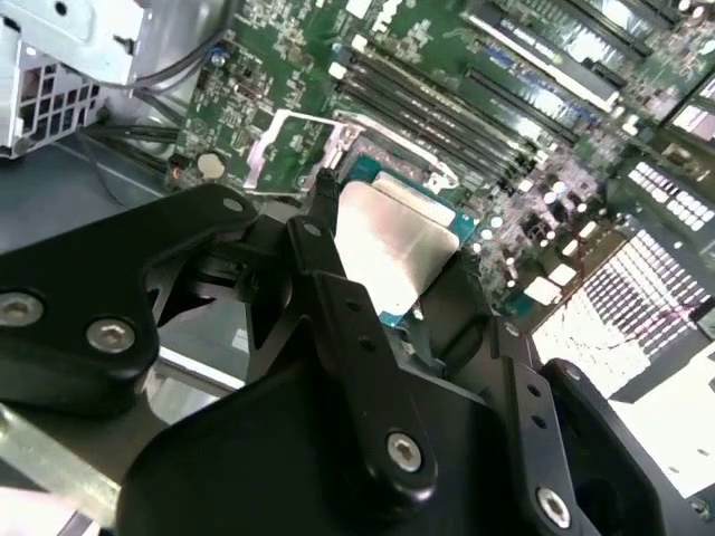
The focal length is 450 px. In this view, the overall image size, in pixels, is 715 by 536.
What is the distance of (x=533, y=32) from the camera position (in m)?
0.21

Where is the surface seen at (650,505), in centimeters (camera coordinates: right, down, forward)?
(5.2, 4.3, 7.8)

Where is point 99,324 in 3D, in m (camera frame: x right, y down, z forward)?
(-0.037, 0.008, 0.063)

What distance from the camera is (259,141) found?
0.27m

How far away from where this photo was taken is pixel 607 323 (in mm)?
286

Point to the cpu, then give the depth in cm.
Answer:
[392, 240], 14.5 cm

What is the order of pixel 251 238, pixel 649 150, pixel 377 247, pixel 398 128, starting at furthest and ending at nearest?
1. pixel 398 128
2. pixel 649 150
3. pixel 377 247
4. pixel 251 238

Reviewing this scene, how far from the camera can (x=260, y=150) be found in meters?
0.27

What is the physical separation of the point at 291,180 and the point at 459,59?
0.14m

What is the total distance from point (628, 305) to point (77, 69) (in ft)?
1.12

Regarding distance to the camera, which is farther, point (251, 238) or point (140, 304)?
point (251, 238)

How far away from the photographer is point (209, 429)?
6.0cm

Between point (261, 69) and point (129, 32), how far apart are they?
0.10m

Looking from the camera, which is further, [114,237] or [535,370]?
[535,370]

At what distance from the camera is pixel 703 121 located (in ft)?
0.96

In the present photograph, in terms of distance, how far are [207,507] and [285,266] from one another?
0.06 m

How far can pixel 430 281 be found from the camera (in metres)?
0.15

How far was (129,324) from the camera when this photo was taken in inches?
2.58
